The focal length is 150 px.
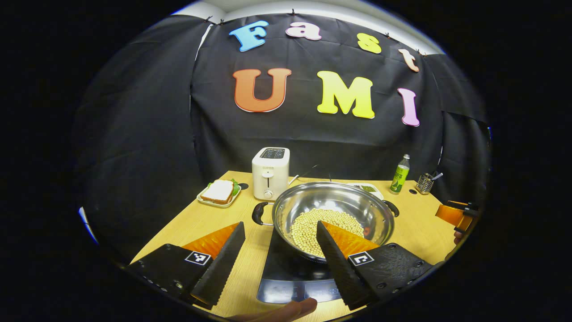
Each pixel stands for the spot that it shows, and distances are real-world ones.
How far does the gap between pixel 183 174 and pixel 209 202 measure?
348 millimetres

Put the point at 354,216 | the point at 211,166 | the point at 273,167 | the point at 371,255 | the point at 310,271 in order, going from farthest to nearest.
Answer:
the point at 211,166 > the point at 273,167 > the point at 354,216 > the point at 310,271 > the point at 371,255

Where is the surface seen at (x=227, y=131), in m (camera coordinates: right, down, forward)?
(-0.302, -0.193, 0.691)

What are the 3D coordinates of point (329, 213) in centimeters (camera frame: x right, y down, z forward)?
(11.8, 14.9, 34.6)

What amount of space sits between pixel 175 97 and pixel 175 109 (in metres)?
0.08

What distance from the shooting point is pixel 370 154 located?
0.71 m

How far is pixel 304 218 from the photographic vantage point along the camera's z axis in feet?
1.07

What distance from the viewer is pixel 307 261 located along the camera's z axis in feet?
0.72

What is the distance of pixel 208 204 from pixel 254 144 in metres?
0.42

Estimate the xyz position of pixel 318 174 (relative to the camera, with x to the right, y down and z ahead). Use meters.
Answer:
(0.187, 0.065, 0.784)

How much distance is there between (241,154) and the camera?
0.74 metres

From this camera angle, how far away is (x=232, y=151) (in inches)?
28.97

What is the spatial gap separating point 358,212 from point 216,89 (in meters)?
0.88

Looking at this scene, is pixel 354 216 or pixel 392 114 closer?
pixel 354 216

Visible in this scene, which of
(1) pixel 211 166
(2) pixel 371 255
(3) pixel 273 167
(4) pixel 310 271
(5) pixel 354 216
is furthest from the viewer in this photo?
(1) pixel 211 166

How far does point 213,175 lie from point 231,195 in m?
0.39

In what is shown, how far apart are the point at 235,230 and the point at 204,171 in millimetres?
756

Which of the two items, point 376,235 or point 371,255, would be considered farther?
point 376,235

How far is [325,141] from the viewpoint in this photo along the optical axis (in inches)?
28.65

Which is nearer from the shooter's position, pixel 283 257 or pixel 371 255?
pixel 371 255

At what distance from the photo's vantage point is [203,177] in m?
0.73

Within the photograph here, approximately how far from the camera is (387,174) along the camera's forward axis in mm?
729

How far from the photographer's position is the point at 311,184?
0.38 meters
